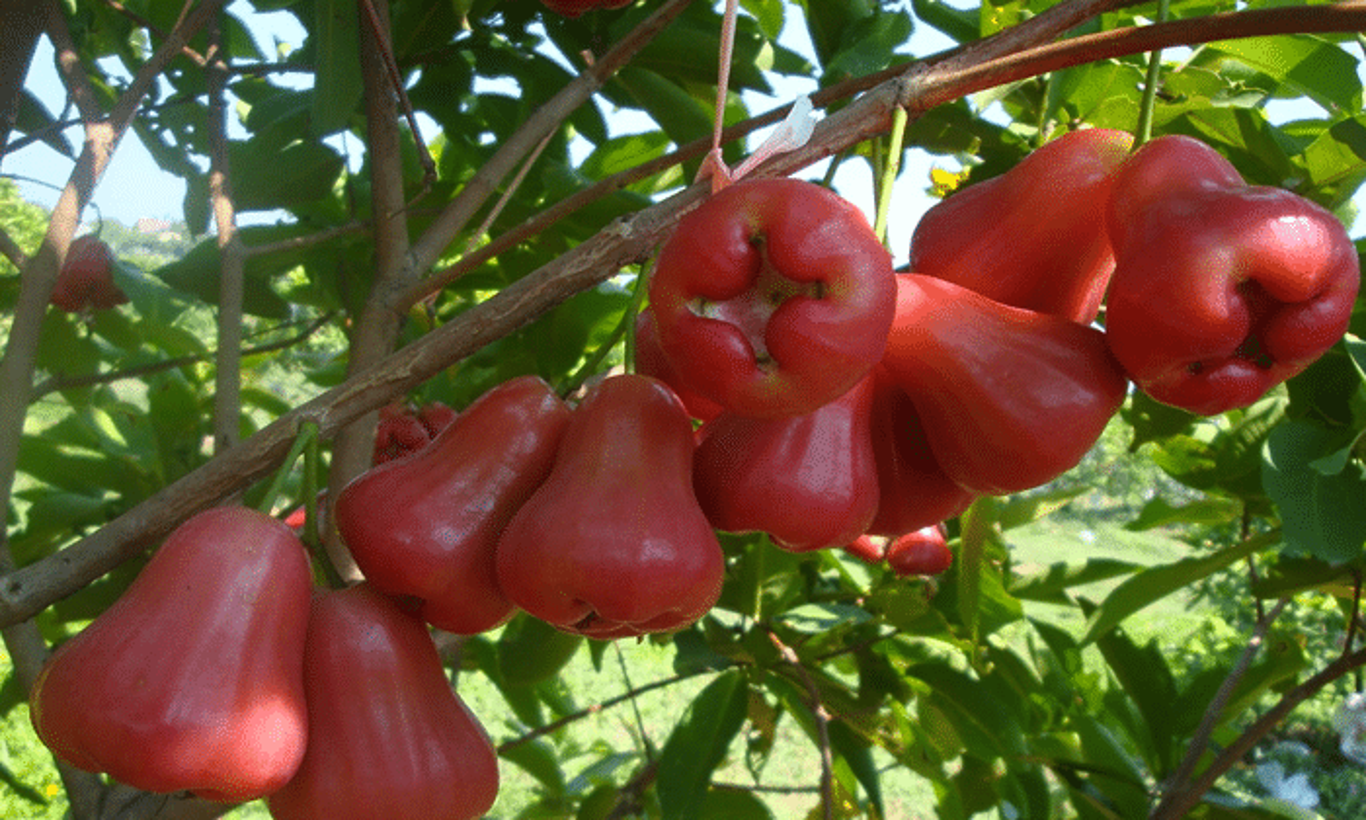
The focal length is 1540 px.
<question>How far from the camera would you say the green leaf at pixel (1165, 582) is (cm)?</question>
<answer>Approximately 55.0 centimeters.</answer>
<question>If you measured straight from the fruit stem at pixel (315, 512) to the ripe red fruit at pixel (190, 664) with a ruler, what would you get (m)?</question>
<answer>Approximately 0.050 meters.</answer>
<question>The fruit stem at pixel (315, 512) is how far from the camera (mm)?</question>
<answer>Approximately 354 millimeters.</answer>
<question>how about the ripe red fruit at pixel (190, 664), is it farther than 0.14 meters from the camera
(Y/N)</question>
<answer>Y.</answer>
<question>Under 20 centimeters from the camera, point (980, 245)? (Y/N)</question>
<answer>N.</answer>
